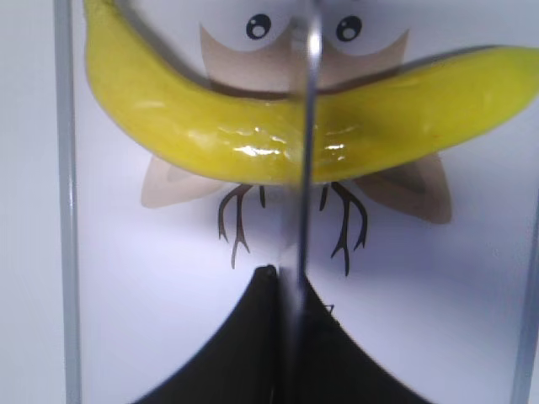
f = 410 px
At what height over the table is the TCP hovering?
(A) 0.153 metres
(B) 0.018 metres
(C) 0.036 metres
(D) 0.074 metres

D

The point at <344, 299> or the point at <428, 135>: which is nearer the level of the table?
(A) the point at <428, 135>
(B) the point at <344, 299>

B

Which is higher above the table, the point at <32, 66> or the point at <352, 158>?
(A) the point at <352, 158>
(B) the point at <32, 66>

A

